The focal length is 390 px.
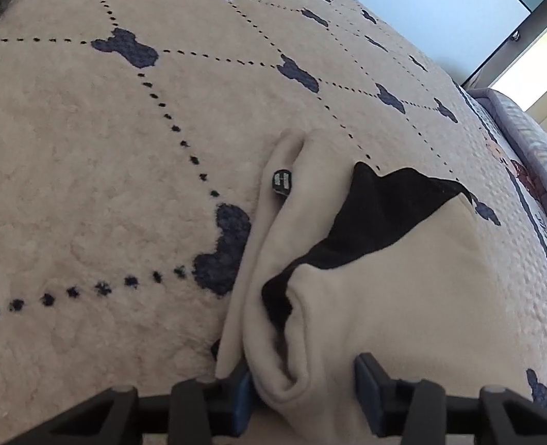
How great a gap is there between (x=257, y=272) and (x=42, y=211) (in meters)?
0.110

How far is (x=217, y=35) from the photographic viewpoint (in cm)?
38.5

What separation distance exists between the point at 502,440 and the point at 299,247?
0.476 ft

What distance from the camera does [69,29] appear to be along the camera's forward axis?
0.877 ft

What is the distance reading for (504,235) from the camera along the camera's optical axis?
457 mm

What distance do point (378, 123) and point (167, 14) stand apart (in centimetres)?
28.0

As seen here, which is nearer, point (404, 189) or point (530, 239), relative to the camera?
point (404, 189)

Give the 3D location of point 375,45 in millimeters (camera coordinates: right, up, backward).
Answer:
(202, 375, -726)

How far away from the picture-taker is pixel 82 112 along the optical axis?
0.215 meters

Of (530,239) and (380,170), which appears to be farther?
(530,239)

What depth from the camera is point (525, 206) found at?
619 mm

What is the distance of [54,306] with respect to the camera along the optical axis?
0.458 ft

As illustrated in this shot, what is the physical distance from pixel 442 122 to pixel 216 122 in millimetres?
497

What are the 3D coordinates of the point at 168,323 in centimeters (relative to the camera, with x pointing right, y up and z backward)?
(-4.6, -4.3, -16.0)

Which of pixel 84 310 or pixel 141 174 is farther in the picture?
pixel 141 174

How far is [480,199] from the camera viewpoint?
500 millimetres

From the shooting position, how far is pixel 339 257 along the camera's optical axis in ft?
0.608
